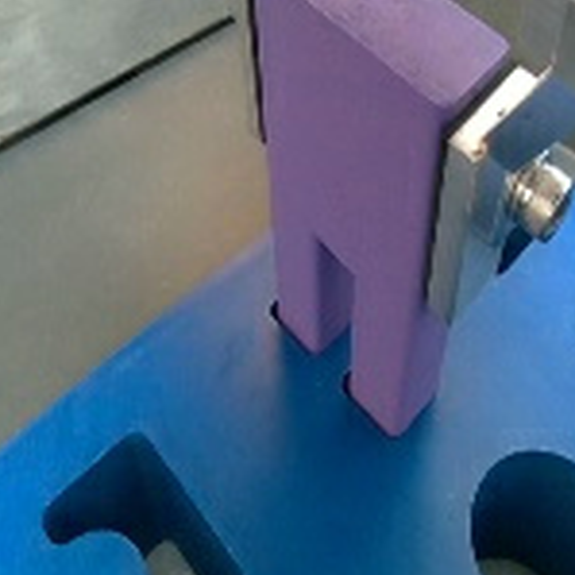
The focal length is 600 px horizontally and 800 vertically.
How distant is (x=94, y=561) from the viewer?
0.154m

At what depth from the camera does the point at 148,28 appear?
376 mm

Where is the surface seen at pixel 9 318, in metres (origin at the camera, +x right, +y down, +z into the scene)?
(-0.119, 0.010, 0.268)

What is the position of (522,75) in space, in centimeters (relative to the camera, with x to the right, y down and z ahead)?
(4.1, -2.8, 10.2)

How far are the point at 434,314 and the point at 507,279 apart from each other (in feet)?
0.235

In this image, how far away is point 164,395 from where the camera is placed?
7.14 inches

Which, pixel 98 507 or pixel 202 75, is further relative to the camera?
pixel 202 75

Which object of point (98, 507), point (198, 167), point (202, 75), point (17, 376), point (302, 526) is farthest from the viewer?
point (202, 75)

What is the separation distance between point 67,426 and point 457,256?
0.119 metres

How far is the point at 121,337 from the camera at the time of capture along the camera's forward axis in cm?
26.0

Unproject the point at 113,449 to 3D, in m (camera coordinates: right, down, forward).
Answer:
(-0.049, 0.034, 0.173)

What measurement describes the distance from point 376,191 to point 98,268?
0.190 m

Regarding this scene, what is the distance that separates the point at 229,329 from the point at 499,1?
246 millimetres

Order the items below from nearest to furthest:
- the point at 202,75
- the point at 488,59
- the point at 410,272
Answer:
1. the point at 488,59
2. the point at 410,272
3. the point at 202,75

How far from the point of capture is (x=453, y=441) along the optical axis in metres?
0.169

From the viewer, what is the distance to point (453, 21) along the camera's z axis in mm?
112

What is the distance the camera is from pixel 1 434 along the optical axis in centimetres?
23.6

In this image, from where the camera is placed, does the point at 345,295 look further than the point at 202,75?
No

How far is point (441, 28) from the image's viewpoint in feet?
0.365

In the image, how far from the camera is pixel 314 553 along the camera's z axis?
0.499 feet

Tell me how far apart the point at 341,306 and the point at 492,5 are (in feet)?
0.762
